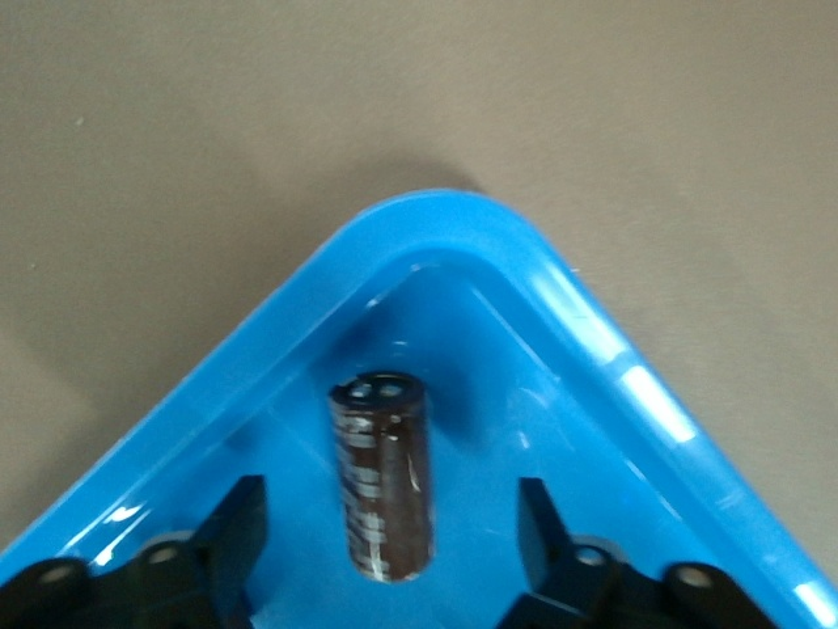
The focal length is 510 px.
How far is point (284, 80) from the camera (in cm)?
14.7
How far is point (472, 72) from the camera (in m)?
0.145
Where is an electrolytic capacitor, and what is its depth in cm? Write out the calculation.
Pixel: (381, 475)
Edge pixels: (375, 373), (393, 581)
Apparent size = √((393 - 375)² + (581 - 373)²) = 209 px
True size ≈ 6.7 cm
Depth = focal length · true size / apparent size = 510 · 6.7 / 209 = 16.3 cm
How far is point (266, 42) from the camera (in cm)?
14.4
